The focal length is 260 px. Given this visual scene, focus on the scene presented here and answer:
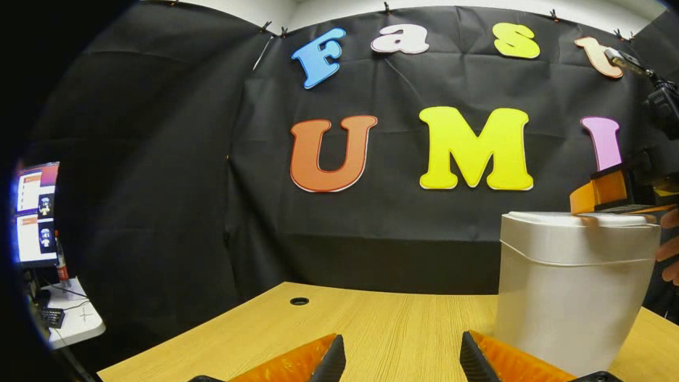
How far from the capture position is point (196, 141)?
787 millimetres

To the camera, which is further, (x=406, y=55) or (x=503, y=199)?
(x=406, y=55)

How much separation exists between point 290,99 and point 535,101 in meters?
0.85

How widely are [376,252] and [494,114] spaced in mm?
610

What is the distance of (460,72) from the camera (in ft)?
2.43

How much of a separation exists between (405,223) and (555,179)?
49.7 centimetres

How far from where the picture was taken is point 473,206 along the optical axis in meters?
0.65

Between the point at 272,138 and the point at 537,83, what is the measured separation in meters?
0.95

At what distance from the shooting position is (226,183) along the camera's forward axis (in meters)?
0.88

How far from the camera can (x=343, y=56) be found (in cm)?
87.9

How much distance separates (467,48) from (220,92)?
92.3 cm

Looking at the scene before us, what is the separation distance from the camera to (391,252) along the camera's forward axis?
0.69 m

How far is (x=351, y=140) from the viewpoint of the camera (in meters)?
0.79

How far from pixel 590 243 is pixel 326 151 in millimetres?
736

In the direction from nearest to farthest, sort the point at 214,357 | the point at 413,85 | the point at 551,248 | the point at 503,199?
the point at 551,248 → the point at 214,357 → the point at 503,199 → the point at 413,85

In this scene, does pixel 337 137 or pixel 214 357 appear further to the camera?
pixel 337 137

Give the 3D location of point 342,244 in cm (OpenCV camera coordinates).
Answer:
(0.6, 17.4, 73.8)

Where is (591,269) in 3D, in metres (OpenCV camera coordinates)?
(0.245, 0.079, 0.150)

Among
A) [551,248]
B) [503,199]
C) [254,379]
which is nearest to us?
[254,379]

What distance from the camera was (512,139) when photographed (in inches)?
25.40

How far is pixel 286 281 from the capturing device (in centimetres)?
80.5

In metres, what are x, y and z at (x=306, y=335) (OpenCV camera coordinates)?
(-0.080, 0.306, 0.422)
